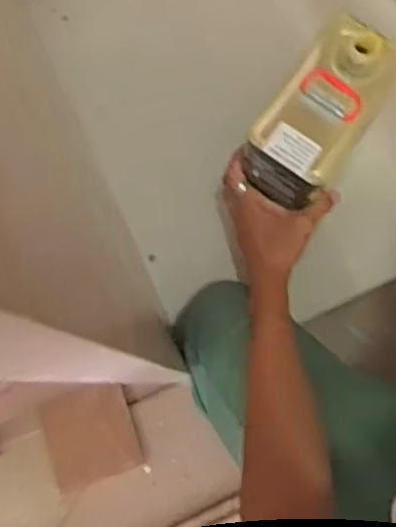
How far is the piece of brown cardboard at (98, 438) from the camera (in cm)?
83.3
